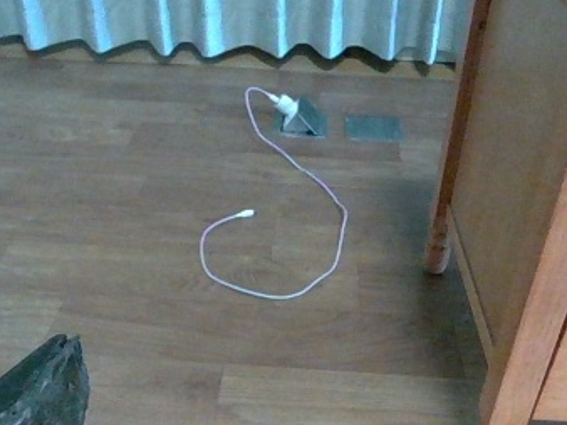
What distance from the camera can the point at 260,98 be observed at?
1558 mm

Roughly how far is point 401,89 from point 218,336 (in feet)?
3.16

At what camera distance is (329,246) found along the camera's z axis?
106.7cm

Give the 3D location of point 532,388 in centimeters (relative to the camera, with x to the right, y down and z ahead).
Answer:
(22.6, 16.0, 60.1)

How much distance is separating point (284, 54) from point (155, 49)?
1.096ft

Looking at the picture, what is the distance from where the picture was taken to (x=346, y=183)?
4.056 feet

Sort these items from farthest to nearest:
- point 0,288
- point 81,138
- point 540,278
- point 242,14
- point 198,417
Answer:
point 242,14
point 81,138
point 0,288
point 198,417
point 540,278

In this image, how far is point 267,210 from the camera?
45.22 inches

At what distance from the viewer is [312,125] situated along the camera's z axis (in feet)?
4.72

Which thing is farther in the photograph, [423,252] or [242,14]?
[242,14]

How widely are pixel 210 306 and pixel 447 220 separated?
1.157ft

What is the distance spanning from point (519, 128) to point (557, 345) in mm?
192

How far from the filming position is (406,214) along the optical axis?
1.16 meters

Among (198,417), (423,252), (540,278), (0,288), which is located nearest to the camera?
(540,278)

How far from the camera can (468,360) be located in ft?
2.81

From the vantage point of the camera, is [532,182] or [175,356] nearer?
[532,182]

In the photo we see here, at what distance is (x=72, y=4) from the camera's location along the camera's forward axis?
1675 millimetres

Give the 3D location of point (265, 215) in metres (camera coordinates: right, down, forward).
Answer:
(-0.030, 0.006, 1.138)

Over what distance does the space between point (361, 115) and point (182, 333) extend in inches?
30.98

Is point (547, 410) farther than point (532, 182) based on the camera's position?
Yes

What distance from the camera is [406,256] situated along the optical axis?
1.05 m

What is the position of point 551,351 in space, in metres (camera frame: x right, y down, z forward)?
(0.230, 0.120, 0.571)

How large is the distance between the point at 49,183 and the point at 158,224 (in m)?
0.25
